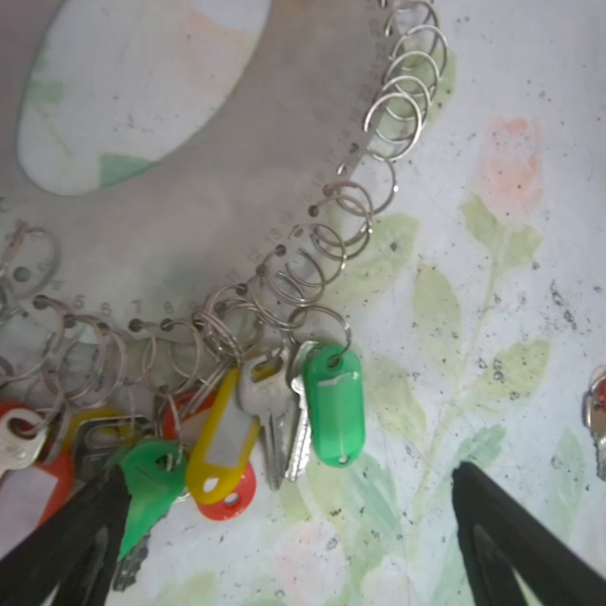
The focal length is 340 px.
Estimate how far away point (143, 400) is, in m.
0.116
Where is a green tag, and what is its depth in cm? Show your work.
Location: (332, 371)
Edges: (331, 346), (338, 466)
Size in pixels = √((338 − 331)² + (466 − 346)²) = 120 px
True size ≈ 4.3 cm
Depth = focal length × true size ÷ size in pixels = 340 × 4.3 ÷ 120 = 12.2 cm
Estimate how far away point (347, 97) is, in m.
0.134
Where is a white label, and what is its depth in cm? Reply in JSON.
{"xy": [16, 510], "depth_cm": 9.9}
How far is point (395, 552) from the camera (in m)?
0.154
